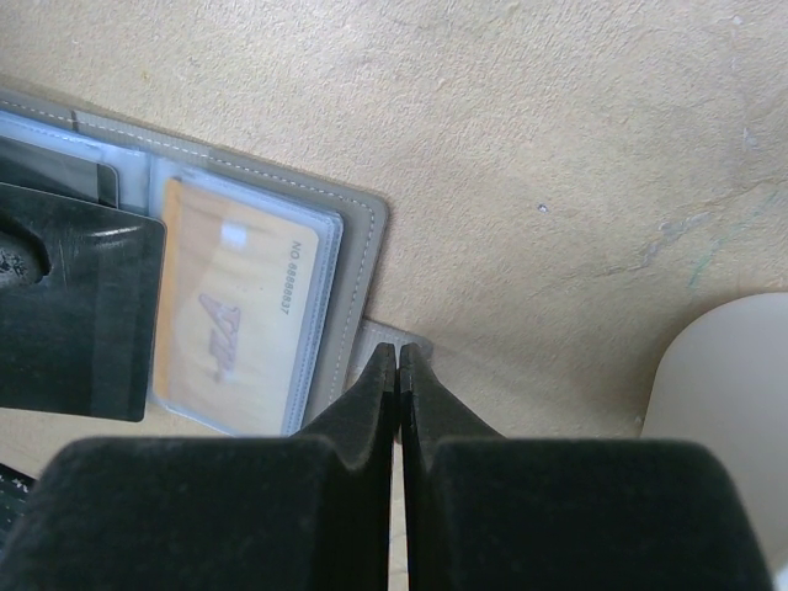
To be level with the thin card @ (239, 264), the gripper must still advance 2.2 centimeters.
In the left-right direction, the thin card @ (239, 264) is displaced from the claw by 4.9 centimeters to the left.
